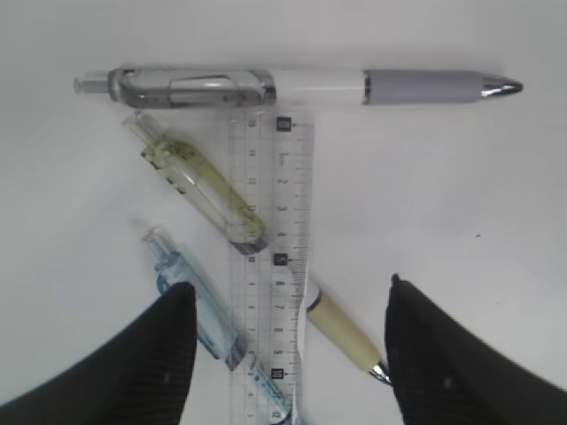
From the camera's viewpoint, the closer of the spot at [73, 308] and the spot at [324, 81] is the spot at [324, 81].
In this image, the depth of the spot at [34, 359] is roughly 17.9 centimeters.
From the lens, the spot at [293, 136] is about 15.5 centimeters away.
